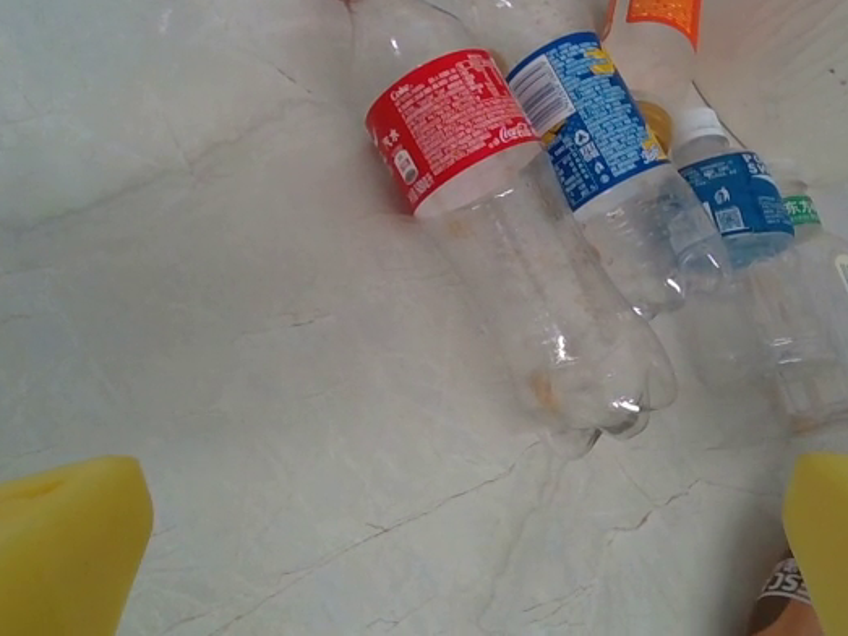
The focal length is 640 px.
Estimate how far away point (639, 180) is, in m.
0.29
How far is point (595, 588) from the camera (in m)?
0.26
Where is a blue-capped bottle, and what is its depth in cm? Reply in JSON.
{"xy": [584, 125], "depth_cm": 29.8}
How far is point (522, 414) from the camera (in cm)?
27.4
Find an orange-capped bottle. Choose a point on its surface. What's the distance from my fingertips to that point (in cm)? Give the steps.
Where the fingertips would meet: pixel (466, 489), depth ≈ 9.3 cm
Orange-capped bottle: pixel (660, 4), depth ≈ 37.4 cm
Ahead = object depth - fingertip depth = 37.4 - 9.3 = 28.1 cm
Right of the fingertips ≈ 11.7 cm
Down from the fingertips ≈ -18.0 cm
Total distance = √(ahead² + right² + down²) = √(28.1² + 11.7² + (-18.0)²) = 35.4 cm
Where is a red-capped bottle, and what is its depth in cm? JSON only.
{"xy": [456, 133], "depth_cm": 24.5}
